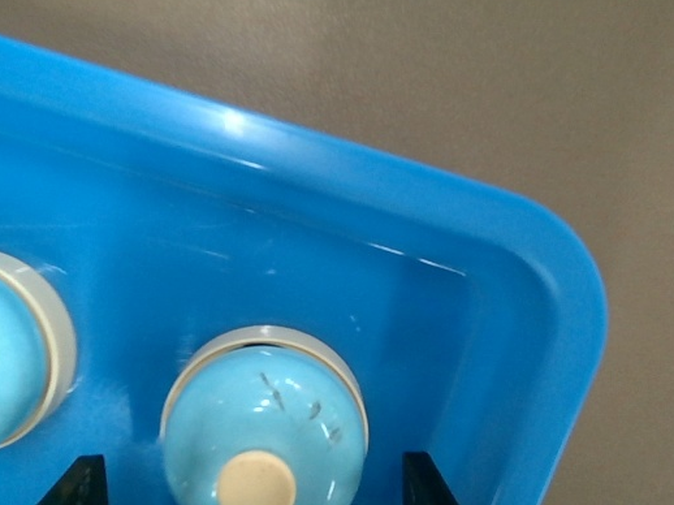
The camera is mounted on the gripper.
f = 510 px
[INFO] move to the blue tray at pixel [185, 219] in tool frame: Left 2.1 centimetres; up 7.9 centimetres; forward 0.3 centimetres
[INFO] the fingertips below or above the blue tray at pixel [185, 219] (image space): Below
